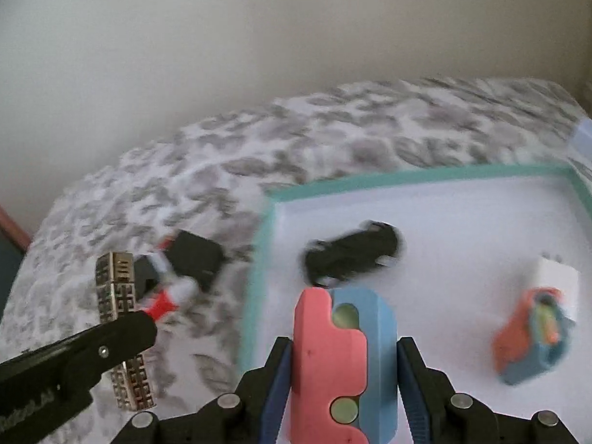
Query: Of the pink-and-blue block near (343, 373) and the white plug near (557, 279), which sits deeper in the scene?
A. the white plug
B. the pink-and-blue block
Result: A
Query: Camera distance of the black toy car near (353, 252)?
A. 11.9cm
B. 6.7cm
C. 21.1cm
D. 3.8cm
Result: C
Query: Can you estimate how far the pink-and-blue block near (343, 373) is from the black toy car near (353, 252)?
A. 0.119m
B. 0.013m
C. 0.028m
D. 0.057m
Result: A
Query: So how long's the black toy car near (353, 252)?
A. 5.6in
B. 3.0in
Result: B
